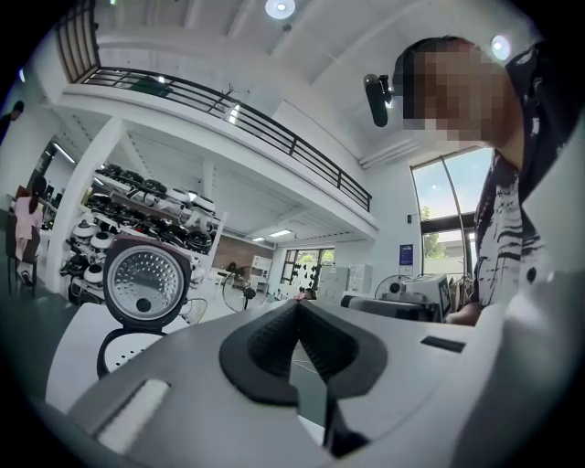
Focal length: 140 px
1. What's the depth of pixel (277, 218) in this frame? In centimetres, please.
388.5cm
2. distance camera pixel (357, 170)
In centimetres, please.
378.4cm
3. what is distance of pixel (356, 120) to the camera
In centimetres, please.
313.3cm
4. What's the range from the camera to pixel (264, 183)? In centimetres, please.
191.9cm
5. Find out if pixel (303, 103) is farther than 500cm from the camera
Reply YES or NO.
NO
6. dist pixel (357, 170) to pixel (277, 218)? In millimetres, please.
2839mm
